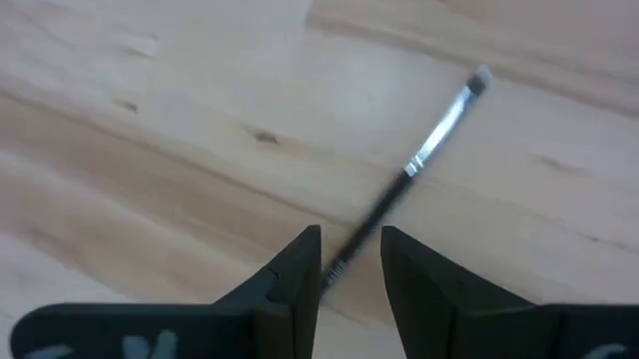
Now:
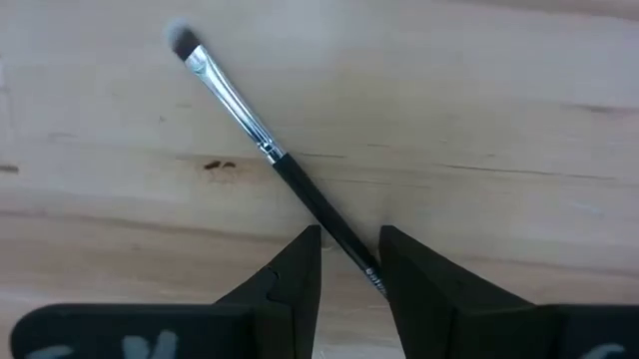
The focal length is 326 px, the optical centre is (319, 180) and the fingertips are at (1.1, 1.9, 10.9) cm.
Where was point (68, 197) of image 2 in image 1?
[161, 136]
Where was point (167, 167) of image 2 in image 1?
[234, 131]
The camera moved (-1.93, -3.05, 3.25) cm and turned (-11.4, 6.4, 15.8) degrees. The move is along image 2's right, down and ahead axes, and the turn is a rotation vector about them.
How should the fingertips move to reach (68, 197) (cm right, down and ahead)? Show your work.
In image 1: (161, 136)
Lens distortion: small
Without the rotation = (161, 136) rotated by (11.4, -6.4, -15.8) degrees = (91, 119)
Shift in y = 119 - 197 = -78 px
Pixels from centre = 119 - 180 = -61 px
Depth = (focal length × move down - pixels from centre × move ahead) / shift = (326 × (-3.05) - (-61) × 3.25) / (-78) = (-994.3 - (-198.25)) / (-78) = -796.05 / (-78) = 10.2 cm
Right of the camera ≈ -8.0 cm
Down from the camera ≈ 0.5 cm
From the fingertips = (right, down, depth) - fingertips = (-8.0, 0.5, 10.2) - (1.1, 1.9, 10.9) = (-9.1, -1.4, -0.7) cm
Would the fingertips close on that exact spot? no
